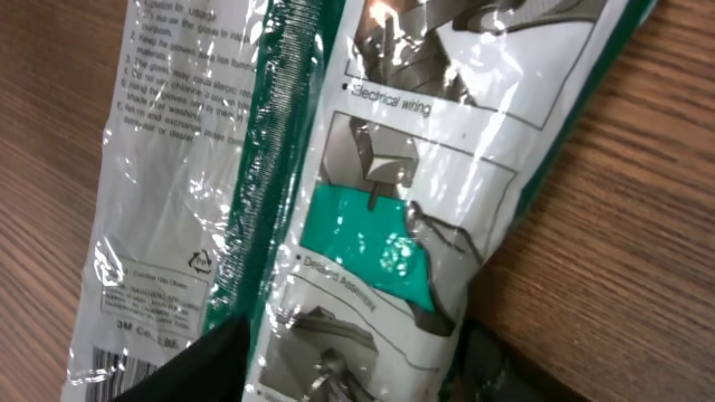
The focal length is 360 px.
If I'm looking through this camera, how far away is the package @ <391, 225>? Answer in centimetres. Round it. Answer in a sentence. The camera is separated from the package @ <391, 225> by 8 centimetres.
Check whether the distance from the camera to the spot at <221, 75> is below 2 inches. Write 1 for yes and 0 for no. 0
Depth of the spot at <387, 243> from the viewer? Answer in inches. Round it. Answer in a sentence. In this image, the depth of the spot at <387, 243> is roughly 3 inches.
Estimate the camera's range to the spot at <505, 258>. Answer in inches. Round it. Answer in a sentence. The depth of the spot at <505, 258> is 4 inches.
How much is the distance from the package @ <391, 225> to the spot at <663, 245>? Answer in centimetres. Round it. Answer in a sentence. The direct distance between the package @ <391, 225> and the spot at <663, 245> works out to 6 centimetres.
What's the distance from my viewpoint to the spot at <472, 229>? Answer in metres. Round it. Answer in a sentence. The spot at <472, 229> lies at roughly 0.07 metres from the camera.
